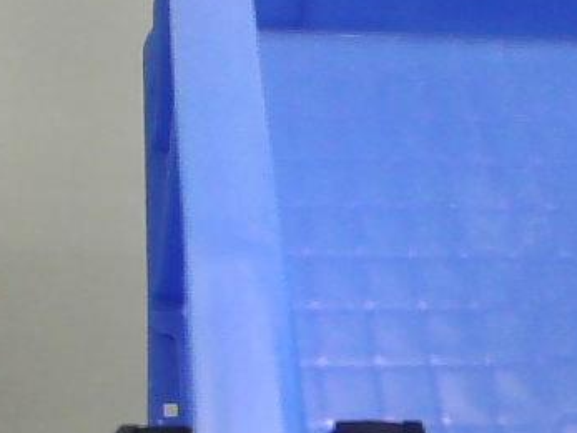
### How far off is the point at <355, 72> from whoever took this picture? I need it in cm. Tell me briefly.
35.4cm from the camera.

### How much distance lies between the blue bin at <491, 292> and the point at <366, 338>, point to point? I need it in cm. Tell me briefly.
My estimate is 5.5cm.

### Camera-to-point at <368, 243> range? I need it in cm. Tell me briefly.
Its depth is about 31.7cm.

